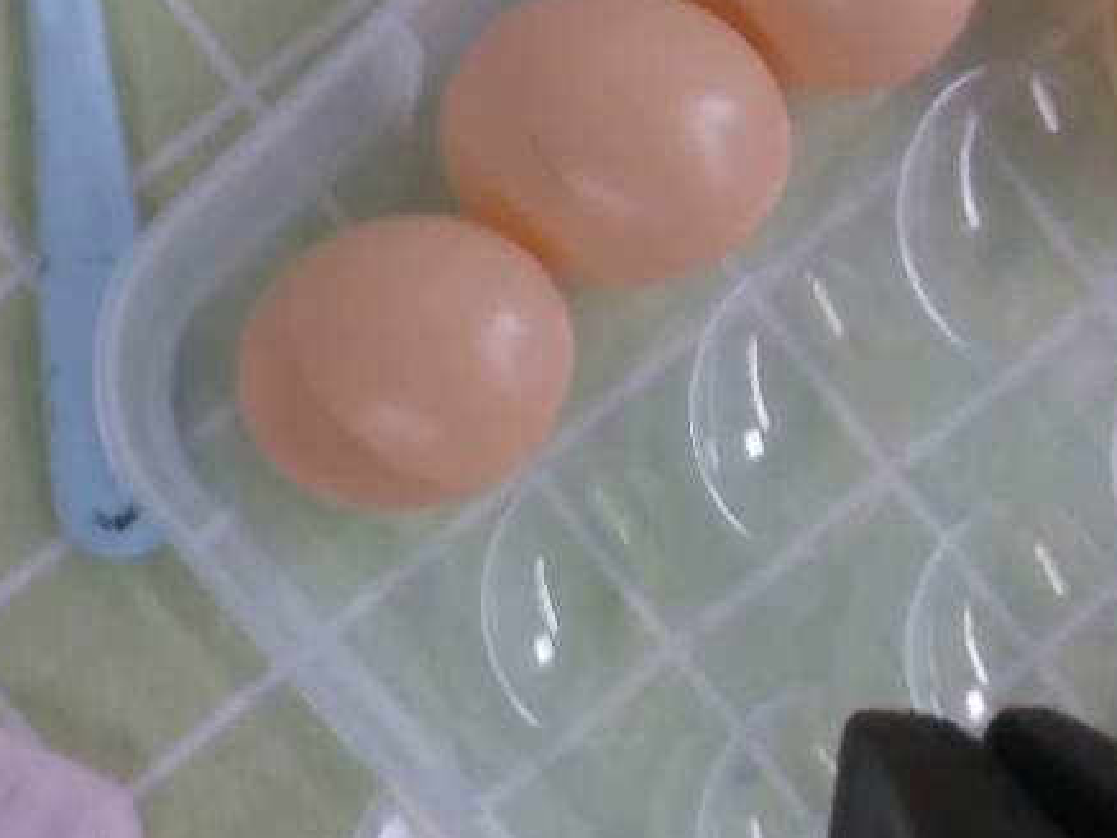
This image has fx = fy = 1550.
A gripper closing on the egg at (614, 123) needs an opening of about 49 millimeters.
